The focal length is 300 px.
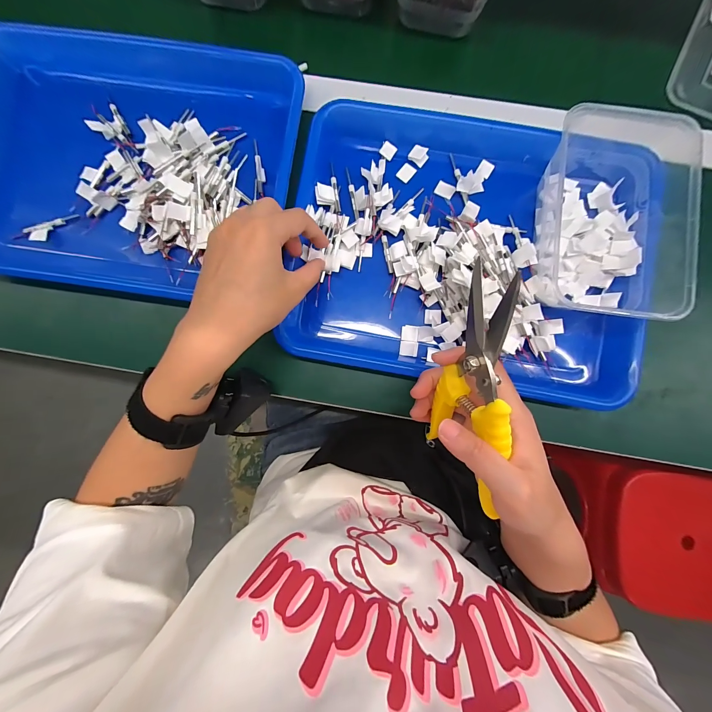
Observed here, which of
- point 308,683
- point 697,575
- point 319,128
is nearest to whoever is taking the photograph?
point 308,683

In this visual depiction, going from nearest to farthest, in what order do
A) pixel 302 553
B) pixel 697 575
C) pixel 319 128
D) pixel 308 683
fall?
1. pixel 308 683
2. pixel 302 553
3. pixel 319 128
4. pixel 697 575

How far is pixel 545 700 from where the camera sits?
0.155 meters

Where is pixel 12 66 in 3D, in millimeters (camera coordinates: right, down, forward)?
(-356, -299, 310)

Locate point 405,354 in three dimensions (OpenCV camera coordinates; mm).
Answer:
(49, -2, 293)

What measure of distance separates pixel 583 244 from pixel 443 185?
0.141m

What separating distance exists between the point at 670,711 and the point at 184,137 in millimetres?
590

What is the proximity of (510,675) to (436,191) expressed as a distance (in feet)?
1.206

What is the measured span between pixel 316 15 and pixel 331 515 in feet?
1.826

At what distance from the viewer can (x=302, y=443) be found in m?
0.449

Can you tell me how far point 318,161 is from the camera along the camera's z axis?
294 millimetres

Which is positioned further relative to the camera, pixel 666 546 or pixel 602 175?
pixel 666 546

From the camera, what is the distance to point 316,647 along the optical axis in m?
0.161

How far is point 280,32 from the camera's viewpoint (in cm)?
36.6

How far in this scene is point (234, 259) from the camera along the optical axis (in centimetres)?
20.2

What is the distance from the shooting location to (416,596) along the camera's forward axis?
20.7cm

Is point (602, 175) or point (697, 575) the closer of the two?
point (602, 175)

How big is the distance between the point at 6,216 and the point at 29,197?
0.035 metres

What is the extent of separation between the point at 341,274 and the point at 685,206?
0.292 metres

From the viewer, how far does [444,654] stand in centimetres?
17.7

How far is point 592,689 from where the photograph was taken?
0.183 metres

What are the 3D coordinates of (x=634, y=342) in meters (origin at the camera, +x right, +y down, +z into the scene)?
(0.250, -0.012, 0.268)

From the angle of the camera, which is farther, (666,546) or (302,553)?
(666,546)
